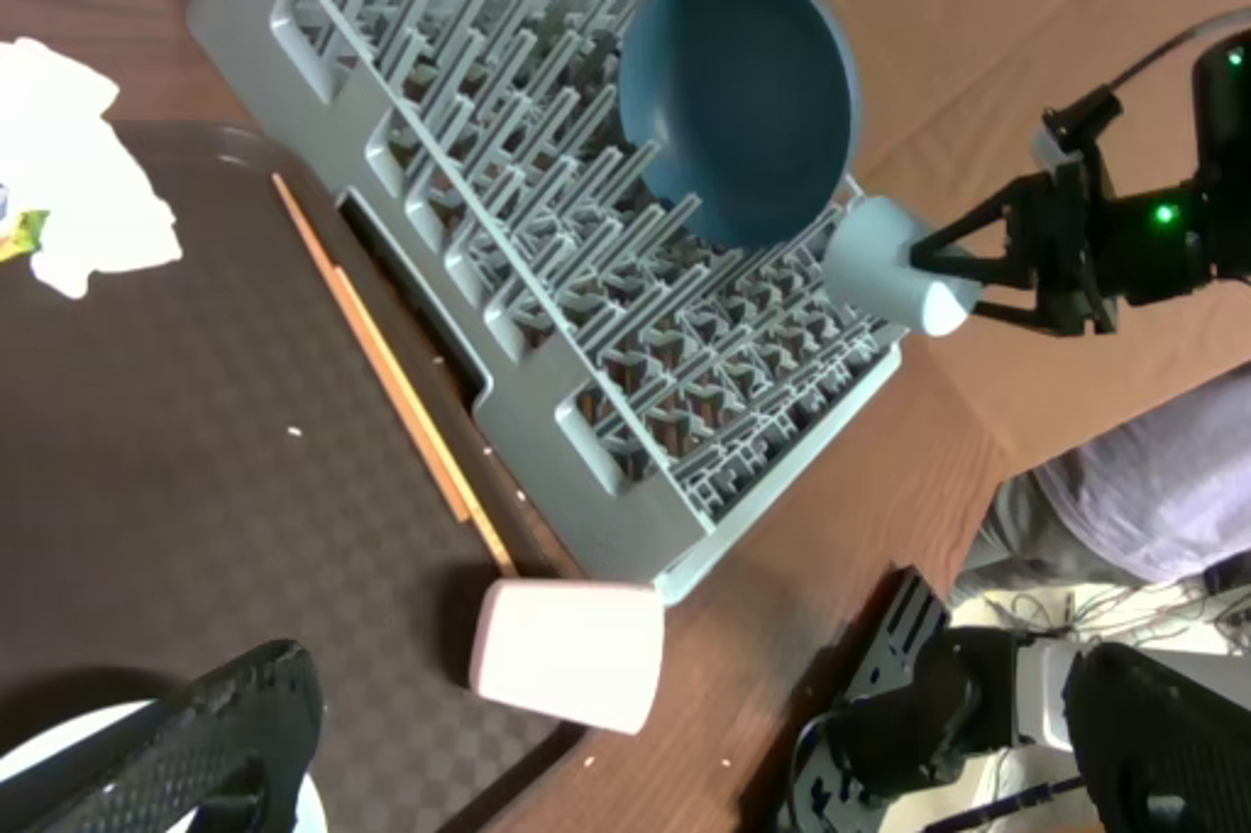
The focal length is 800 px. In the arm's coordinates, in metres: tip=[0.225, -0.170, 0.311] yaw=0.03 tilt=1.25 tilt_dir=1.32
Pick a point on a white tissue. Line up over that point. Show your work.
White tissue: pixel (28, 138)
Spot straight below the gripper: below the picture
Error right in the picture ≈ -0.176 m
Error up in the picture ≈ 0.296 m
Picture right, in the arm's axes = (cos(yaw), sin(yaw)) = (cos(0.03), sin(0.03)) = (1.000, 0.030)
Picture up, in the arm's axes = (-sin(yaw), cos(yaw)) = (-0.030, 1.000)
Move = error right · picture right + error up · picture up = -0.176 · (1.000, 0.030) + 0.296 · (-0.030, 1.000) = (-0.185, 0.291) m
Goal = tip + move = (0.225, -0.170) + (-0.185, 0.291) = (0.040, 0.121) m
Distance to move = √((-0.185)² + 0.291²) = 0.345 m
Already lined up (within 0.02 m)? 0.345 ≥ 0.02, so no
